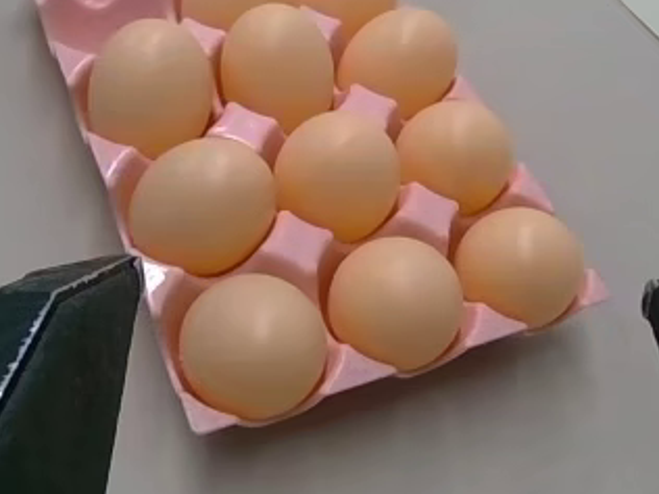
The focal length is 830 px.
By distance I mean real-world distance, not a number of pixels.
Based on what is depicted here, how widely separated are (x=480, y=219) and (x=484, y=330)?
0.04m

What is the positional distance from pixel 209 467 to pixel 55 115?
5.96 inches

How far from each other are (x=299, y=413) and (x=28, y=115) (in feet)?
0.53

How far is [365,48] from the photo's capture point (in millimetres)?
296

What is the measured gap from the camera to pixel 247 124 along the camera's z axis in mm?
270

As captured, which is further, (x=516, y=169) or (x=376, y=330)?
(x=516, y=169)

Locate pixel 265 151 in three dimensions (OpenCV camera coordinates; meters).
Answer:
(-0.020, -0.031, 0.266)

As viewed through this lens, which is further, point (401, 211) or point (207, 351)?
point (401, 211)

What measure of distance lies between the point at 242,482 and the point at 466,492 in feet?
0.21

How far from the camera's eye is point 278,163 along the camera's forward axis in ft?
0.85

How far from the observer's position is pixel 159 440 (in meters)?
0.23

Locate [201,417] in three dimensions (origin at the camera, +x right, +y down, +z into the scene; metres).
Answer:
(-0.032, 0.043, 0.210)

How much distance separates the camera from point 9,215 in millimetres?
274

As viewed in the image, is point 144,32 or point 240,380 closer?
point 240,380

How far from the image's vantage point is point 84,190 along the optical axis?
28.7 cm

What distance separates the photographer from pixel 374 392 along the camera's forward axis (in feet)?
0.83

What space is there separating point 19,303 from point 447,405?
0.646ft

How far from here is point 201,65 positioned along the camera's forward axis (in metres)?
0.27

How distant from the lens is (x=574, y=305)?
254 millimetres

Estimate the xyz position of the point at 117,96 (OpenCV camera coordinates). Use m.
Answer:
(-0.066, -0.047, 0.258)
